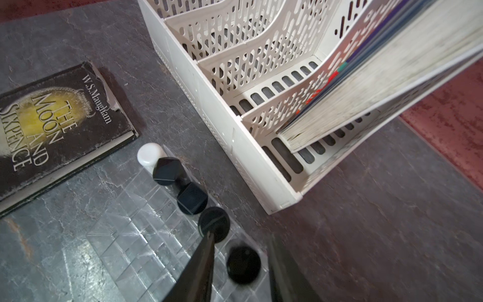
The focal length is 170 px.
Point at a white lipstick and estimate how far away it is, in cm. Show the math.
Pixel: (150, 154)
Edges: (142, 165), (159, 145)
Apparent size = √((159 - 142)² + (165 - 145)²) = 26 px
Real size ≈ 1.9 cm
Distance from the camera = focal length × real size / apparent size = 170 × 1.9 / 26 = 12.4 cm
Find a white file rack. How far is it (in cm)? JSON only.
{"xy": [235, 146], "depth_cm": 18.5}
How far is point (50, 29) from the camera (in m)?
0.307
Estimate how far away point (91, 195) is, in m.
0.199
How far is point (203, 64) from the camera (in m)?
0.187
